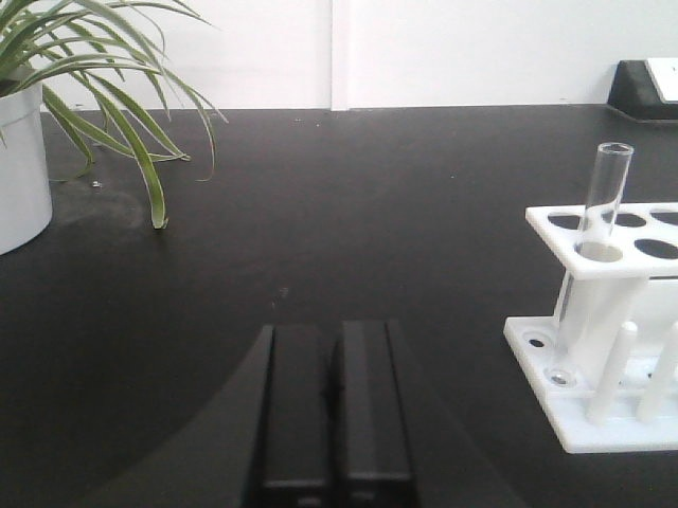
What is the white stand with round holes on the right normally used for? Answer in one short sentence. It is used to hold test tubes upright.
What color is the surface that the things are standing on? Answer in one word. Black
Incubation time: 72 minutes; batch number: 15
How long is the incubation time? 72 minutes
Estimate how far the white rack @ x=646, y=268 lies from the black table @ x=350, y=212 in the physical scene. 29.2 centimeters
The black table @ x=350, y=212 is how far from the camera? 52.4 centimeters
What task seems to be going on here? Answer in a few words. Handling a test tube
